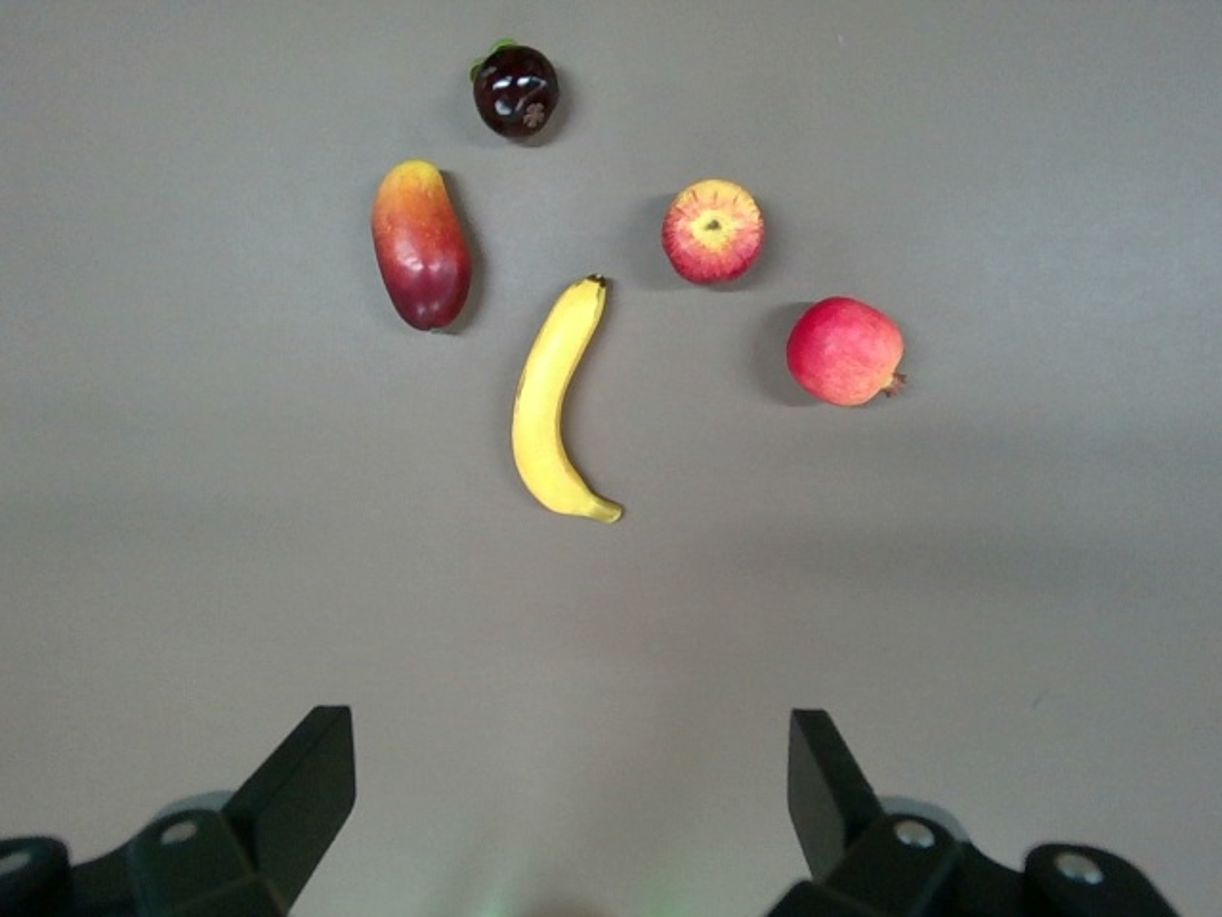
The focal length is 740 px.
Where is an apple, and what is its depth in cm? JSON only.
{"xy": [715, 220], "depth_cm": 50.5}
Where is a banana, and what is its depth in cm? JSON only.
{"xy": [548, 476], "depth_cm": 57.8}
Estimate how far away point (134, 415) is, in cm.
63.0
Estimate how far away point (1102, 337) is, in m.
0.555
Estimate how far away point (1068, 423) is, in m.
0.568
